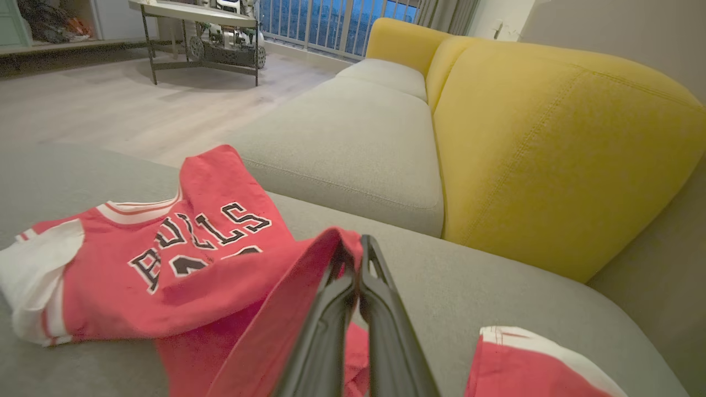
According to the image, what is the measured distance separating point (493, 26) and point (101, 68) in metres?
2.65

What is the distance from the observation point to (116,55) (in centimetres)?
210.3

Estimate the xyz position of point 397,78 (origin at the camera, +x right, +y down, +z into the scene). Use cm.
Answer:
(26.4, -71.5, 163.3)

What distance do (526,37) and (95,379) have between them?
1669 mm

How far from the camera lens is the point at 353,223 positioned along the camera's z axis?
40.5cm

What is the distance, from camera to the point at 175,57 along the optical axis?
2237 millimetres

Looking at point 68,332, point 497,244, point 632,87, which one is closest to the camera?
point 68,332

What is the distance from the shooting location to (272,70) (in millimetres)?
2529

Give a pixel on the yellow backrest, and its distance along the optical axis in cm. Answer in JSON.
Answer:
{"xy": [551, 138], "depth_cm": 39.8}

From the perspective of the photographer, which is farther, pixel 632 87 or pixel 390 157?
pixel 390 157

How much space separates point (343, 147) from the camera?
0.66m

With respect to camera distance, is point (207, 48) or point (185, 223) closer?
point (185, 223)

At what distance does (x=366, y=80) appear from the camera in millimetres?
1401

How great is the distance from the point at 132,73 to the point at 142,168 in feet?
6.60

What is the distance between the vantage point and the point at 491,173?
0.48 meters

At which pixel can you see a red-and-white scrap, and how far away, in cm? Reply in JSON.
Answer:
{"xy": [529, 358], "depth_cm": 23.3}

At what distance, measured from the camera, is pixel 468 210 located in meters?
0.53

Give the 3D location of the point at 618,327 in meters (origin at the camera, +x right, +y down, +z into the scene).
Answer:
(0.366, 0.179, 0.366)

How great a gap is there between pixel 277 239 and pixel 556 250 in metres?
0.47
